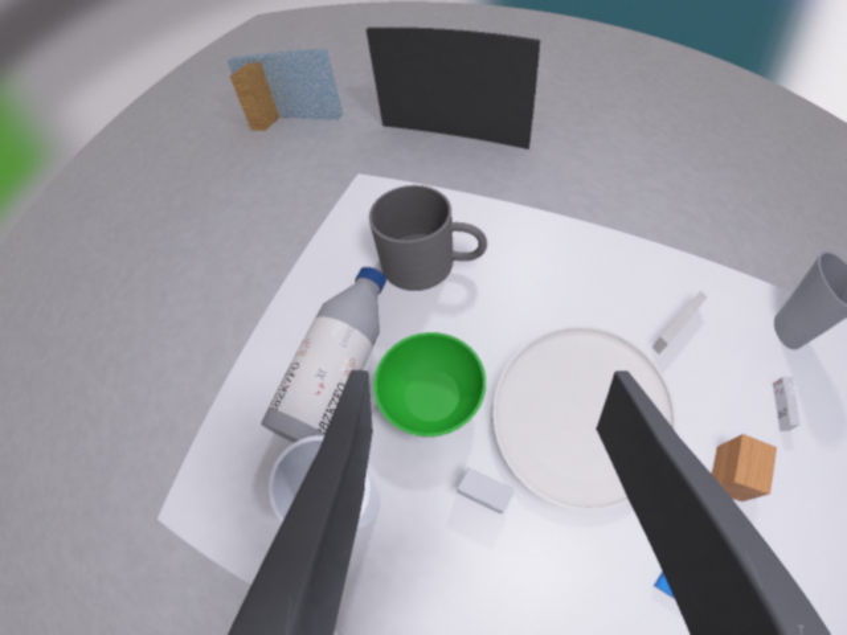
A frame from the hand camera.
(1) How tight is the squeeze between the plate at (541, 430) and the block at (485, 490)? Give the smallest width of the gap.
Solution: about 1 cm
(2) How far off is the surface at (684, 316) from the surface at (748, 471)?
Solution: about 17 cm
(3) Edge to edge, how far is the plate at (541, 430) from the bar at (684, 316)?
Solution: about 2 cm
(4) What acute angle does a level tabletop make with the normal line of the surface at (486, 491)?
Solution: about 90 degrees
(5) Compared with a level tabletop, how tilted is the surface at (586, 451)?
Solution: about 0 degrees
